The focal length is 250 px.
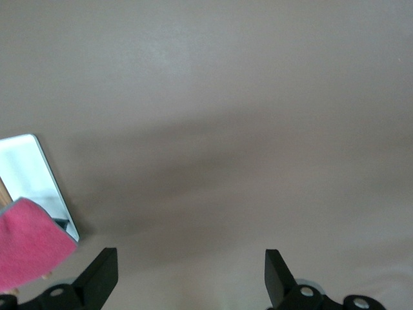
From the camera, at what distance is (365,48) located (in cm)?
49.7

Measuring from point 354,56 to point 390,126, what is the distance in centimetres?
18.3

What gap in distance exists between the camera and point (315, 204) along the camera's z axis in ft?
1.93

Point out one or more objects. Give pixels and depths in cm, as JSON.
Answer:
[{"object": "towel", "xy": [29, 242], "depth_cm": 39.4}]

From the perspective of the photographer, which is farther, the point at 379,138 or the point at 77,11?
the point at 379,138

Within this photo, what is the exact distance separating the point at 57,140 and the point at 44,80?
0.358 ft

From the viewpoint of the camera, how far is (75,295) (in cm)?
10.3

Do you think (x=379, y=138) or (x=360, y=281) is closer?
(x=379, y=138)

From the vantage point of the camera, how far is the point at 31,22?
0.41m

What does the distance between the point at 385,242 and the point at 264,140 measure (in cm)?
44.7

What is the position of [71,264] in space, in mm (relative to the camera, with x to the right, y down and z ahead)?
(-304, 235, 549)

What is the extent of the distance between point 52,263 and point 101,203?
13.6cm

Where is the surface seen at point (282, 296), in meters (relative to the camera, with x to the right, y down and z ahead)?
(0.034, 0.063, 0.113)

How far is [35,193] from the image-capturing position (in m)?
0.49

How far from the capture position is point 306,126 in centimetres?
52.9

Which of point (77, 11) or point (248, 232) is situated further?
point (248, 232)

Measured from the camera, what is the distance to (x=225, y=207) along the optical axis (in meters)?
0.56

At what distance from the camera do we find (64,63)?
17.19 inches
